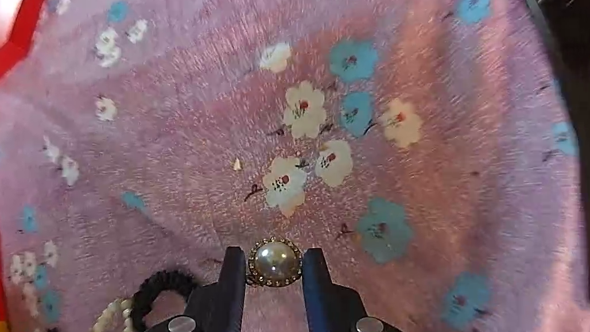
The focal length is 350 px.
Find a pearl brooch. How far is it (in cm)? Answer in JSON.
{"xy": [273, 263], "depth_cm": 13.5}
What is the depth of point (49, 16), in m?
0.32
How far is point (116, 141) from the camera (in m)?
0.22
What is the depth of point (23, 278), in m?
0.23
